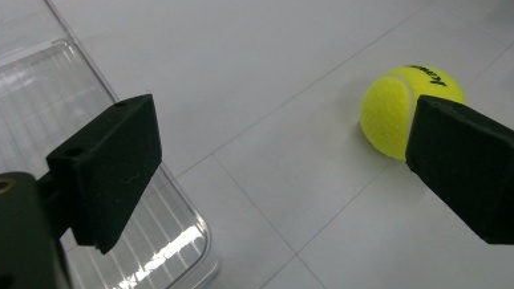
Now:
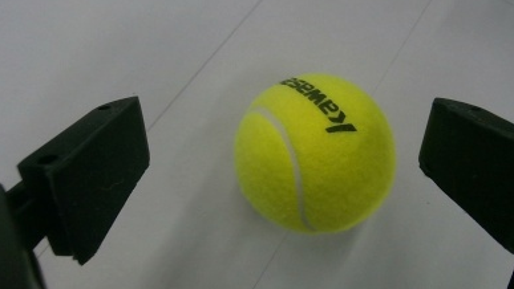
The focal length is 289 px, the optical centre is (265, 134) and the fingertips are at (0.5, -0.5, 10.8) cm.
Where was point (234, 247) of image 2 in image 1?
[345, 169]
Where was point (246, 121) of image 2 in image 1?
[378, 81]
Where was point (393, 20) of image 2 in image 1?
[464, 68]
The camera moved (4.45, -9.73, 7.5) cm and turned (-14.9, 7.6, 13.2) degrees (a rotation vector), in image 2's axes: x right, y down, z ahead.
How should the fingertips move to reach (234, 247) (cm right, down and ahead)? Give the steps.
Match in image 1: (345, 169)
Lens distortion: small
Corrected for the turn = (345, 169) rotated by (14.9, -7.6, -13.2) degrees = (303, 79)
Disparity in y = 79 - 247 = -168 px
Pixels from centre = 79 - 134 = -55 px
Depth = (focal length * move down - pixels from centre * move ahead) / disparity = (289 * (-9.73) - (-55) * 7.5) / (-168) = (-2811.97 - (-412.5)) / (-168) = -2399.47 / (-168) = 14.3 cm
Right of the camera = (x - centre x) * depth / focal length = (234 - 265) * 14.3 / 289 = -1.5 cm
Down from the camera = (y - centre y) * depth / focal length = (247 - 134) * 14.3 / 289 = 5.6 cm
From the fingertips = (right, down, depth) - fingertips = (-1.5, 5.6, 14.3) - (0.5, -0.5, 10.8) = (-2.0, 6.1, 3.5) cm
Between the fingers? no
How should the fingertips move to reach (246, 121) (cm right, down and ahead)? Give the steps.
Match in image 1: (378, 81)
Lens distortion: small
Corrected for the turn = (378, 81) rotated by (14.9, -7.6, -13.2) degrees = (320, -20)
Disparity in y = -20 - 121 = -141 px
Pixels from centre = -20 - 134 = -154 px
Depth = (focal length * move down - pixels from centre * move ahead) / disparity = (289 * (-9.73) - (-154) * 7.5) / (-141) = (-2811.97 - (-1155)) / (-141) = -1656.97 / (-141) = 11.8 cm
Right of the camera = (x - centre x) * depth / focal length = (246 - 265) * 11.8 / 289 = -0.8 cm
Down from the camera = (y - centre y) * depth / focal length = (121 - 134) * 11.8 / 289 = -0.5 cm
From the fingertips = (right, down, depth) - fingertips = (-0.8, -0.5, 11.8) - (0.5, -0.5, 10.8) = (-1.3, 0.0, 1.0) cm
Between the fingers? maybe
